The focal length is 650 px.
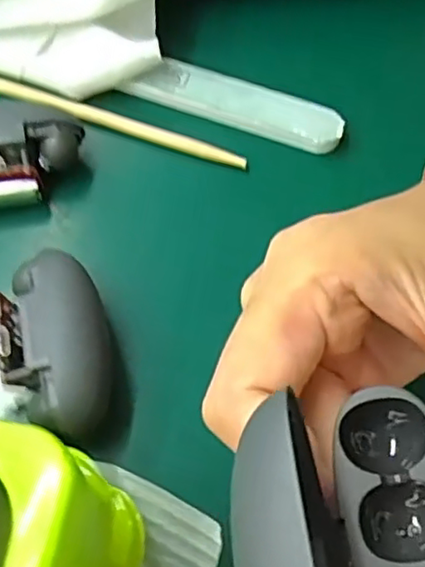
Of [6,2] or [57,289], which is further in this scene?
[6,2]

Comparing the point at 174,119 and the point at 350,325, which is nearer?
the point at 350,325

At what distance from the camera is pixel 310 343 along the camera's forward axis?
146 mm

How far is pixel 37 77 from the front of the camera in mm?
282

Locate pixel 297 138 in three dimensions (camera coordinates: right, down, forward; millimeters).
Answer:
(35, -61, 273)

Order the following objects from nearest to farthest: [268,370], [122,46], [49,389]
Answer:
[268,370] → [49,389] → [122,46]

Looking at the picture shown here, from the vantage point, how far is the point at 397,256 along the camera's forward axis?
156mm

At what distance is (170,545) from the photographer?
176 mm

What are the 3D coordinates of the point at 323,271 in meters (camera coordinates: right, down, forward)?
(0.025, -0.003, 0.149)

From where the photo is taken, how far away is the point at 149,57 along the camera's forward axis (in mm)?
272

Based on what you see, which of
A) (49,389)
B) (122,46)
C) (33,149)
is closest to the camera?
(49,389)

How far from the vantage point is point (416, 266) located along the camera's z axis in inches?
6.17

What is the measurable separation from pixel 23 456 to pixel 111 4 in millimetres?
212

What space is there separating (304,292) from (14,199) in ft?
0.474

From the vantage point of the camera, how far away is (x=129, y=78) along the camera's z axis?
279mm

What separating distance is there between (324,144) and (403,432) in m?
0.162

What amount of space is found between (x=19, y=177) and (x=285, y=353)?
0.481ft

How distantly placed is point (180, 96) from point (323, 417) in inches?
6.85

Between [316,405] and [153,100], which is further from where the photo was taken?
[153,100]

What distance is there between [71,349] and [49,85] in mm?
135

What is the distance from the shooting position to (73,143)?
25.4cm

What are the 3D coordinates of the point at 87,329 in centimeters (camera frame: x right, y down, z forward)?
(-4.1, 1.5, 21.2)

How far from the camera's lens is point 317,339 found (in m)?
0.148
